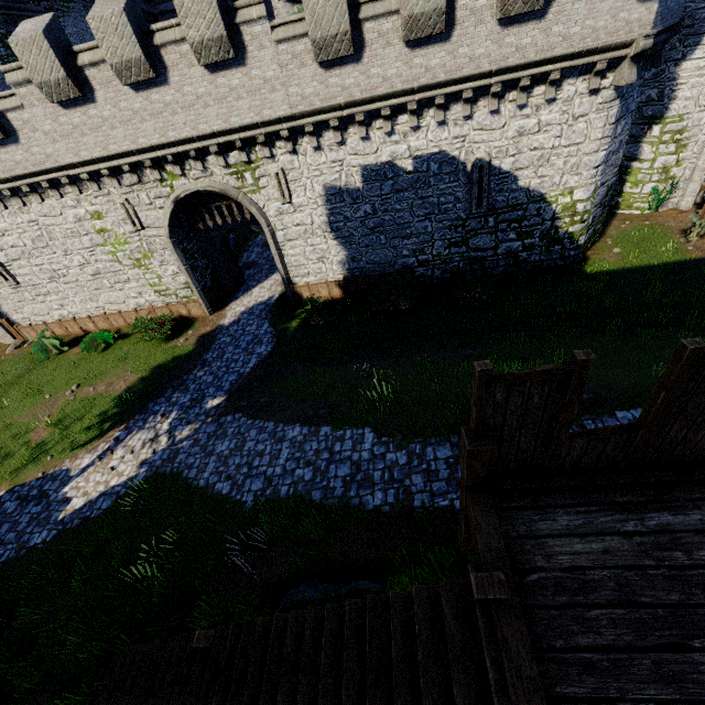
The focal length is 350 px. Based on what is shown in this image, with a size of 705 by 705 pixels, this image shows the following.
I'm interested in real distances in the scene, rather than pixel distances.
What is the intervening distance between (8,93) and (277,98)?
399 inches

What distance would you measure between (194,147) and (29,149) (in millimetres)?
6877

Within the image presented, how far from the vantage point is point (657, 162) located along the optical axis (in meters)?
18.1

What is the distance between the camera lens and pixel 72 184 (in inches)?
615

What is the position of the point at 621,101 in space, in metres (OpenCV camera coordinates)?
(10.29, -9.58, 13.47)

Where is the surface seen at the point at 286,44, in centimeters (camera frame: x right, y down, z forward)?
(-224, -1050, 1202)

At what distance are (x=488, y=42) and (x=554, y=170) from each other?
5599 millimetres

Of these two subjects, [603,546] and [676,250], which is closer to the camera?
[603,546]

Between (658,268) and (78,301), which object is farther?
(78,301)

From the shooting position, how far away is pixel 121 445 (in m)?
13.8

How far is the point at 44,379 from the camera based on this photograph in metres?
18.3

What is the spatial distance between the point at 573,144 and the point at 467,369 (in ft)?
33.6

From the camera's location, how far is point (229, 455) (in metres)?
12.0

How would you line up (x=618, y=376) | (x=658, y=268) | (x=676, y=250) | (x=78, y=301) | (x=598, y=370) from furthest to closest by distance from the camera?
1. (x=78, y=301)
2. (x=676, y=250)
3. (x=658, y=268)
4. (x=598, y=370)
5. (x=618, y=376)

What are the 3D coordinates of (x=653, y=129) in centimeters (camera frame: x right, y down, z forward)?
(1490, -1103, 1744)

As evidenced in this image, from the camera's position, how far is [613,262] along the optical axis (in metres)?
16.8

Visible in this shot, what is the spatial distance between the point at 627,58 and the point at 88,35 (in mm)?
40215

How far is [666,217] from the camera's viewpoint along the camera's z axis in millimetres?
18938

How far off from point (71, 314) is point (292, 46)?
1866 centimetres

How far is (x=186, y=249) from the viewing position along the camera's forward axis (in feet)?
61.0

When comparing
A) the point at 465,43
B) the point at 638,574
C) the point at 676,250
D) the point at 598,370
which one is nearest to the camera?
the point at 638,574

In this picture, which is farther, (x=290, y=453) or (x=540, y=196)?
(x=540, y=196)

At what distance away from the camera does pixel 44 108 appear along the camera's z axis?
13453 millimetres
